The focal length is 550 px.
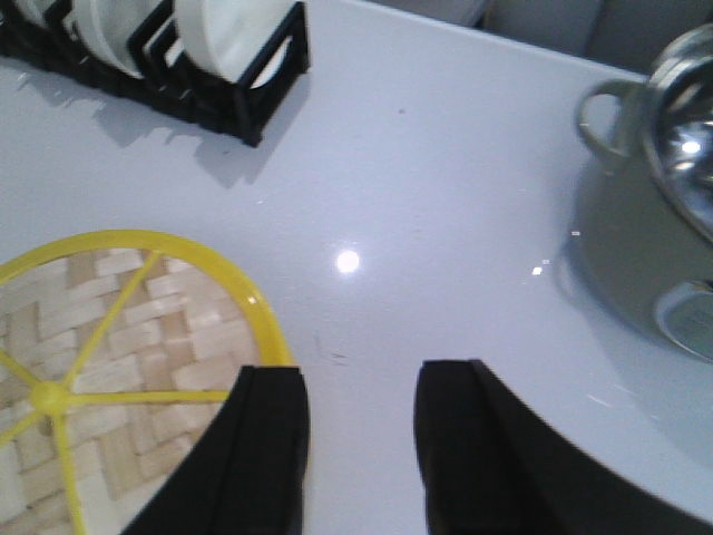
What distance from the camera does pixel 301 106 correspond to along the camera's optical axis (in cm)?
56.8

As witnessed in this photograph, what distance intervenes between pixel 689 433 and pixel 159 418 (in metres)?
0.376

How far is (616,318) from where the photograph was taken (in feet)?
1.497

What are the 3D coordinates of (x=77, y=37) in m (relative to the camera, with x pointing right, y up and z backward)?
(-0.278, 0.219, -0.558)

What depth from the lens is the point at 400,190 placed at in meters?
0.518

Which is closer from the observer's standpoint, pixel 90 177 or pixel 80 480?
pixel 80 480

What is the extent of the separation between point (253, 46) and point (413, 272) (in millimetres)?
253

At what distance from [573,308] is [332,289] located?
202 mm

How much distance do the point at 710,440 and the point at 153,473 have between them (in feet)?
1.278

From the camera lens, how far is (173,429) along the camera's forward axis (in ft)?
0.933

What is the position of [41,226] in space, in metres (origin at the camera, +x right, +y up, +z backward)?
(-0.283, 0.025, -0.503)

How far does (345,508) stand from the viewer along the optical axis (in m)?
0.390

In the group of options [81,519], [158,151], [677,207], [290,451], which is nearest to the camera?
[290,451]

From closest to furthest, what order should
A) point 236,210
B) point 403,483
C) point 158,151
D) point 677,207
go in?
point 677,207, point 403,483, point 236,210, point 158,151

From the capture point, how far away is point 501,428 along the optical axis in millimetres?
88

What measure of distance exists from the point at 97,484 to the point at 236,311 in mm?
108

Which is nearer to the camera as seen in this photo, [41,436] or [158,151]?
[41,436]

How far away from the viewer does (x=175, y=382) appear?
0.289m

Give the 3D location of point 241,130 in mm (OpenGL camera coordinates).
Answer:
(-108, 119, -531)

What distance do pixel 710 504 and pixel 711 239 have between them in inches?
7.87

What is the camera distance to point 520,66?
1.934ft

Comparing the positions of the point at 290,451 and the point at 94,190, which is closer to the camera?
the point at 290,451

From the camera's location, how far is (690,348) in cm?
38.5
